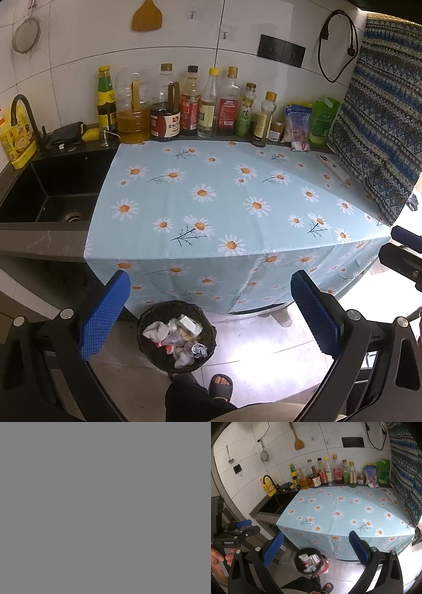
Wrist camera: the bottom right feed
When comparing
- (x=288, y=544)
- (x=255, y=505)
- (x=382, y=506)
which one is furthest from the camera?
(x=288, y=544)

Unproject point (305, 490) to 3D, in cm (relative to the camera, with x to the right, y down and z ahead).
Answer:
(-9.4, -17.1, 72.0)

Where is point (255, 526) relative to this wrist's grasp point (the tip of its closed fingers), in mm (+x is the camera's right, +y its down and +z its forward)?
(-135, 0, 14)

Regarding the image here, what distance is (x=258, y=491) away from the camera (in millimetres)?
780

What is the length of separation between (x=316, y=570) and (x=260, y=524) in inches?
31.68

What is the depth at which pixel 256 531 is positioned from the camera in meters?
0.14

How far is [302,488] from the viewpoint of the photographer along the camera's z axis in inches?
29.85

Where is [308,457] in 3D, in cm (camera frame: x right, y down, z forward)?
(-6.3, -46.6, 61.6)

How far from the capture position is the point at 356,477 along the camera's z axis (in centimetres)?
54.0

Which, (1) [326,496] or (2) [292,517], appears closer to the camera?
(2) [292,517]

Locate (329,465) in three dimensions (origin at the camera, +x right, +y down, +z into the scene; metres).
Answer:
(0.105, -0.340, 0.560)

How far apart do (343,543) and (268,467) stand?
1112mm

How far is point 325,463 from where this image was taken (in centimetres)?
56.2

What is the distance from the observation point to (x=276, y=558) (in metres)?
1.03

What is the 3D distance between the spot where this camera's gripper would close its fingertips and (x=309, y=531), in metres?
0.28

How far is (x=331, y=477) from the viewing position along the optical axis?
609 millimetres

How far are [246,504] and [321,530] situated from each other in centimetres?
84.1

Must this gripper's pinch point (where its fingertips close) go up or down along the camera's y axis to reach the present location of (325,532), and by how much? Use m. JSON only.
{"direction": "down", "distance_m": 0.066}

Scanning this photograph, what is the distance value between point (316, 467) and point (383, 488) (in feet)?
2.02

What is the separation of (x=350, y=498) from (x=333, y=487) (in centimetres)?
19.8

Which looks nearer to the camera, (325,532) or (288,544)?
(325,532)

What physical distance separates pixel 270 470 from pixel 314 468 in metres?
0.64

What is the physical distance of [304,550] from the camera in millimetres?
665

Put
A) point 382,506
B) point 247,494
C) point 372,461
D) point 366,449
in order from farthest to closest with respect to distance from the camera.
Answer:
point 247,494
point 372,461
point 366,449
point 382,506

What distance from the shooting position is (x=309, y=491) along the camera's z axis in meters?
0.69

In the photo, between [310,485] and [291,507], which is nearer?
[291,507]

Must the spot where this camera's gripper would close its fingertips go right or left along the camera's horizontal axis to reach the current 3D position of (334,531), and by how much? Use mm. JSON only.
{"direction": "right", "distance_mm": 85}
